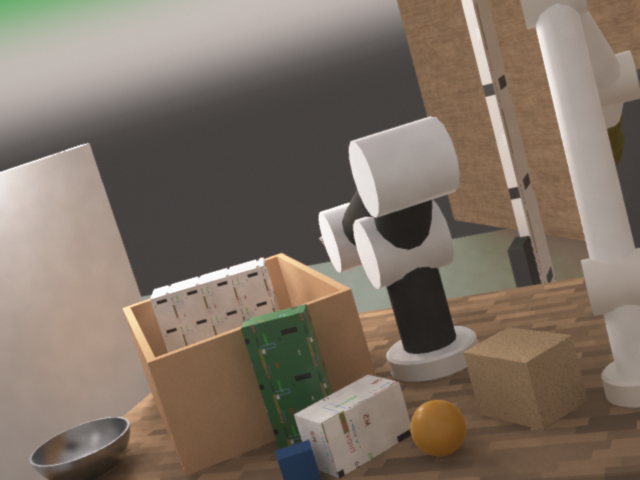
Pick the farther one: the box located at x=355, y=424 or the bowl located at x=81, y=446.
bowl
Pick the farther one: the ball located at x=438, y=428 or the surface at x=453, y=268.
surface at x=453, y=268
Pick the farther one: the surface at x=215, y=329 or the surface at x=249, y=449.
surface at x=215, y=329
Pick the farther one: the surface at x=513, y=417 or the surface at x=399, y=316.
surface at x=399, y=316
Pick the farther one: the surface at x=629, y=313 or the surface at x=565, y=172.
surface at x=565, y=172
Not the pixel distance, the real one: how far is the bowl located at x=81, y=446 from the box located at x=355, y=424? Answer in m. Just the number.
0.52
